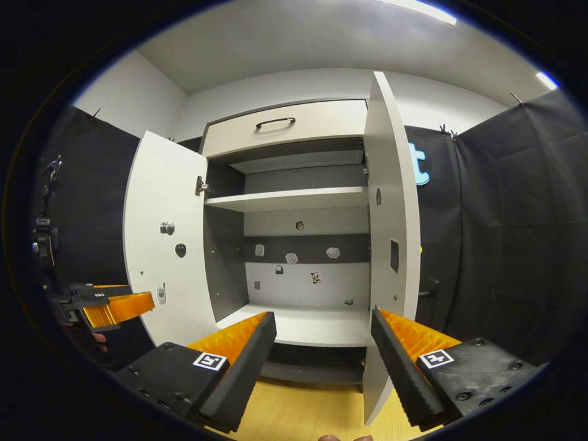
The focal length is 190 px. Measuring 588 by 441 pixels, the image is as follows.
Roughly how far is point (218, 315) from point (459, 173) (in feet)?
3.604

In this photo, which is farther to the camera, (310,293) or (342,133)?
(310,293)

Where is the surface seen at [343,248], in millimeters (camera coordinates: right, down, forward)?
(157, 102, 568)

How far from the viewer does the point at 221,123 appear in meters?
0.434

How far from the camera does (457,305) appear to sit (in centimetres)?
46.0

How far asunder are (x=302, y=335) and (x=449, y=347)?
0.425 m

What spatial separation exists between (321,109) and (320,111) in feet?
0.035

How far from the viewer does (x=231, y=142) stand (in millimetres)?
416

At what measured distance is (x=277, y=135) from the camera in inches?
15.13

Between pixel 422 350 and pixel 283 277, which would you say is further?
pixel 283 277

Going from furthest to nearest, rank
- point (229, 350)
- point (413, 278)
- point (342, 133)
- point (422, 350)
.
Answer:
point (342, 133) → point (413, 278) → point (229, 350) → point (422, 350)

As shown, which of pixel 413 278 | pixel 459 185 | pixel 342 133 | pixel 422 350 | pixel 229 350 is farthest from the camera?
pixel 459 185

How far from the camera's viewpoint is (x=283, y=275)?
61.2cm

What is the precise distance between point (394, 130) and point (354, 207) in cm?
44.8

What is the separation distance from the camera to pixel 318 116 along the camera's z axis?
0.358m

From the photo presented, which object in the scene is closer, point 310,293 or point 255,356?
point 255,356

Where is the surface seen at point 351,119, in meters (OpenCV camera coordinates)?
(0.117, -0.264, 0.340)

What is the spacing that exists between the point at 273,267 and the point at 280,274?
0.115 feet

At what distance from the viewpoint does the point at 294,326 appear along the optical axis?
0.437 meters

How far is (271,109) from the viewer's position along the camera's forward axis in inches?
15.51

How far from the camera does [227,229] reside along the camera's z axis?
574 millimetres

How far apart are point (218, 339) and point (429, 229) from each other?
748mm

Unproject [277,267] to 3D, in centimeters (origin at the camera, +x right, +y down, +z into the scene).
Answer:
(-6.1, 17.9, 61.7)
